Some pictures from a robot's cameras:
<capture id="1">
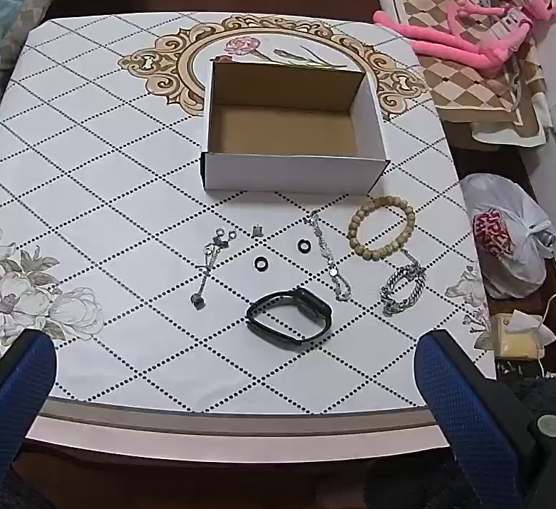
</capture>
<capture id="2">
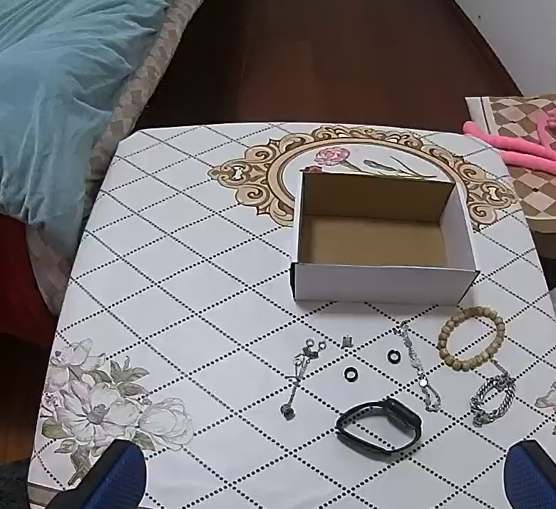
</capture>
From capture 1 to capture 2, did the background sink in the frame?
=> Yes.
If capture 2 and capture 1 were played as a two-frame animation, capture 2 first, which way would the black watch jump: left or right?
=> Left.
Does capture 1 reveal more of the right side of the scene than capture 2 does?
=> Yes.
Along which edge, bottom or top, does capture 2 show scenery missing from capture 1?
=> Top.
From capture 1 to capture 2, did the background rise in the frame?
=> No.
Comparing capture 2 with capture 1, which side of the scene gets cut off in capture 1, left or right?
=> Left.
